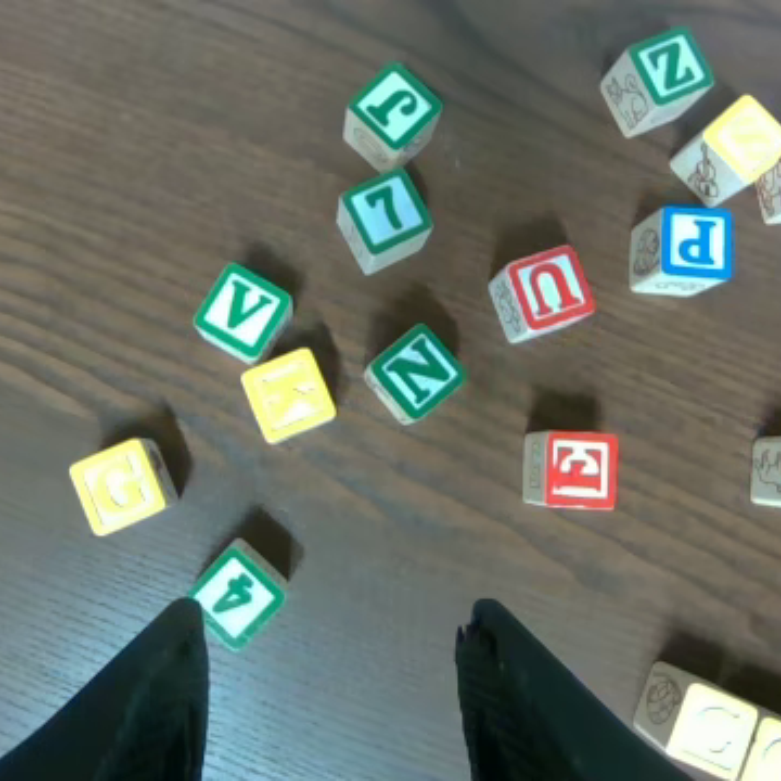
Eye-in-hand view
Query: The yellow-edged block at <287, 389> sits on which side of the fingers, left or right? Use a full sentence.
Result: Measured against the claw, the yellow-edged block at <287, 389> lies left.
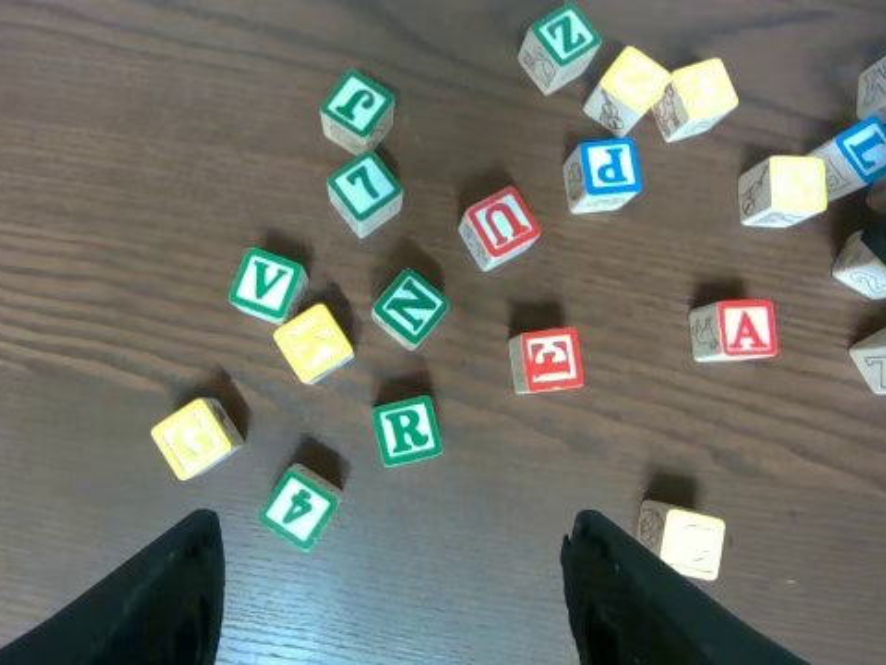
Query: The yellow-edged block at <309, 338> sits on which side of the fingers, left or right? Use a full sentence.
Result: Measured against the claw, the yellow-edged block at <309, 338> lies left.
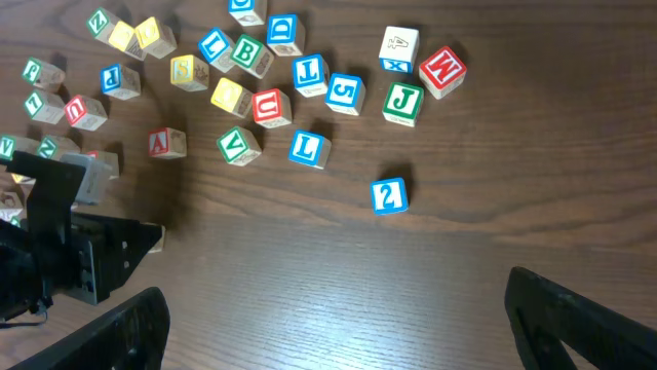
Query: The blue block at <386, 189> sits on which side of the fingers, left or right? Use a full sentence.
Result: Measured against the claw, the blue block at <386, 189> lies right.
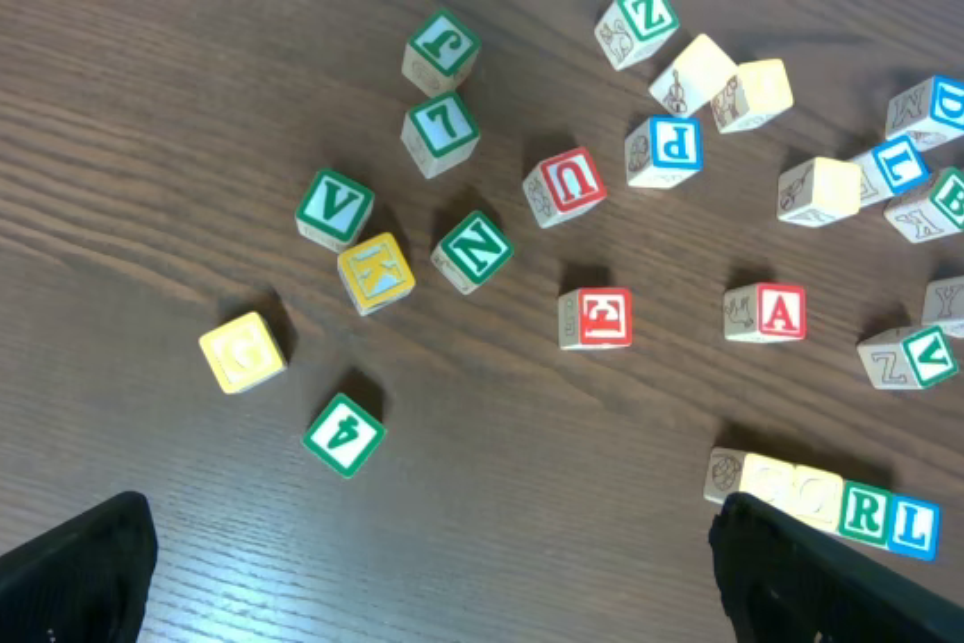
Query: The yellow-edged block at <240, 347> sits on which side of the fingers, left or right? Use a full sentence.
Result: Measured against the claw, the yellow-edged block at <240, 347> lies left.
